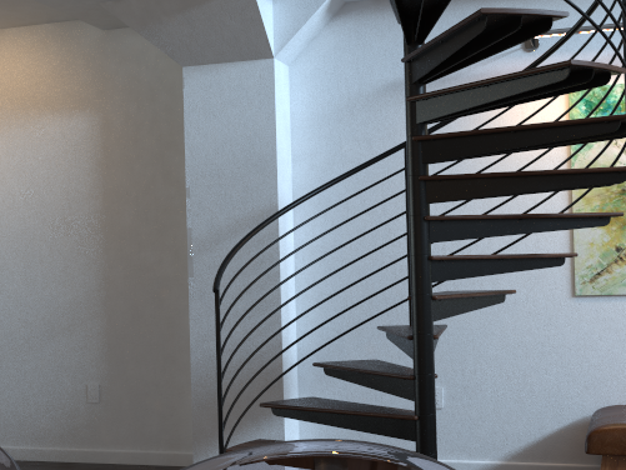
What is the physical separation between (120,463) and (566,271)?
3.12 m

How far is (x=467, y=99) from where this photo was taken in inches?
196

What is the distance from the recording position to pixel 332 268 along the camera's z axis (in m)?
6.91

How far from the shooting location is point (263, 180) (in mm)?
6731

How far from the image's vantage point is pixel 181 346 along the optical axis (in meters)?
7.17

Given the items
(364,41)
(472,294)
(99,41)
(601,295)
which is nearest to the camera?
(472,294)

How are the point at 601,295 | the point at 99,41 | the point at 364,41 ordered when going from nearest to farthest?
the point at 601,295 < the point at 364,41 < the point at 99,41

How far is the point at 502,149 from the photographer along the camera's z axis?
5033 millimetres

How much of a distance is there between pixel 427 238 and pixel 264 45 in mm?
2019

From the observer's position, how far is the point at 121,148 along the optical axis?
24.0 ft

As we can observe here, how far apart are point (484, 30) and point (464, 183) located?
0.84 meters

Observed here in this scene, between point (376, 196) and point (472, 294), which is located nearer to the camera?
point (472, 294)

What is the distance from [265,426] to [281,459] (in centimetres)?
532

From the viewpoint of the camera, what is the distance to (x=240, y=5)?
6.49m

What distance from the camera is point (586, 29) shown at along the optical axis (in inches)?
246

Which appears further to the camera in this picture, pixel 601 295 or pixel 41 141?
pixel 41 141

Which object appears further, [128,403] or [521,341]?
[128,403]

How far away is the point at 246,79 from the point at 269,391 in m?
1.91

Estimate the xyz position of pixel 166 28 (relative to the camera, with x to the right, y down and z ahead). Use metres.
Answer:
(-0.89, -1.25, 6.70)

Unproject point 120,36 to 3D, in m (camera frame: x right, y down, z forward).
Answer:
(-1.29, -1.32, 7.35)

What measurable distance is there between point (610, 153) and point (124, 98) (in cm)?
310

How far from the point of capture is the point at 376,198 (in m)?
6.84

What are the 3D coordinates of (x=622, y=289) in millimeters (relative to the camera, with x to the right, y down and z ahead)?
(1751, 310, 6431)
